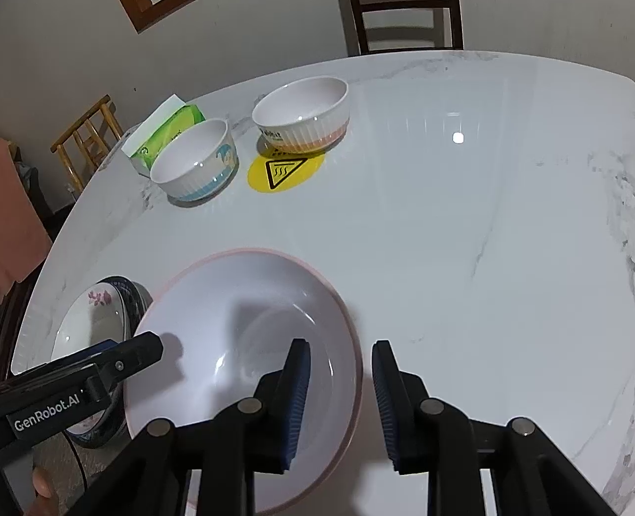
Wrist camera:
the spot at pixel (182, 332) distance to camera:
18.8 cm
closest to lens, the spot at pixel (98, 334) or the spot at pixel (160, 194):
the spot at pixel (98, 334)
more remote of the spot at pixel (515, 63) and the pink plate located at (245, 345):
the spot at pixel (515, 63)
